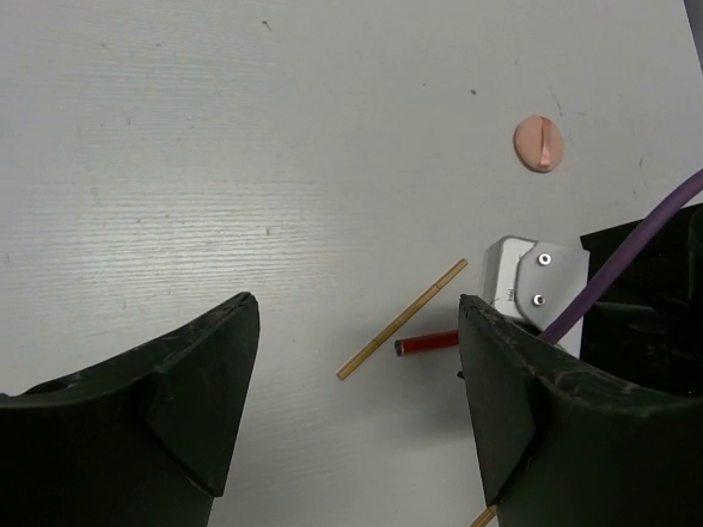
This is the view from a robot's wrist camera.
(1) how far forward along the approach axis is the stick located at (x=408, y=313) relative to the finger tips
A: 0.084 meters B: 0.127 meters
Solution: B
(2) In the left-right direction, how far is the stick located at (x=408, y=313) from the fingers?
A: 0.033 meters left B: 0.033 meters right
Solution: B
